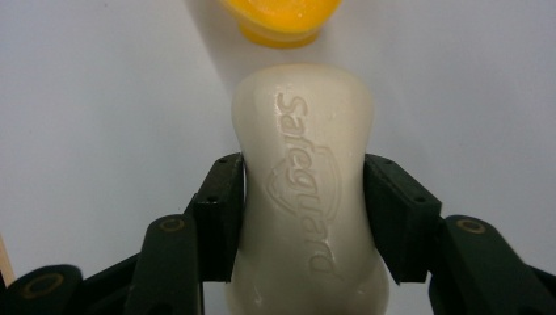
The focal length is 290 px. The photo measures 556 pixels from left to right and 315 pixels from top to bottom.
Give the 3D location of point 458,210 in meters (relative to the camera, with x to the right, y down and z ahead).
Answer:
(0.103, 0.031, 0.162)

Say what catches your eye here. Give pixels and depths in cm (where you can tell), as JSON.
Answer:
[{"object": "soap", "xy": [304, 197]}, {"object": "bowl", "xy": [282, 16], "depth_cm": 12.1}]

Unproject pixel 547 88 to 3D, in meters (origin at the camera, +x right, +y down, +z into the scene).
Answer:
(0.166, -0.042, 0.174)

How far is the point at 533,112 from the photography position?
17.2 cm

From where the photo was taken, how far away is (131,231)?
0.16m

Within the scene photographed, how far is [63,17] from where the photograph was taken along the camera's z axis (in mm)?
172

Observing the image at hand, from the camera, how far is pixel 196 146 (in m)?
0.16

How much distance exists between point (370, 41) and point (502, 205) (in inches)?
4.87

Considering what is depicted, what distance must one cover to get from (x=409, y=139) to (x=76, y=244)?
19.6 centimetres

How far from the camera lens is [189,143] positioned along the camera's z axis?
0.536 feet

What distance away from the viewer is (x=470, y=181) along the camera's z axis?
0.16 m

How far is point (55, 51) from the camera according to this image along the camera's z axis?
16.9 centimetres

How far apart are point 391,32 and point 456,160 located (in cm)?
8.8

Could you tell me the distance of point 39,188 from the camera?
0.16 m

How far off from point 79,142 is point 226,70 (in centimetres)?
9.4
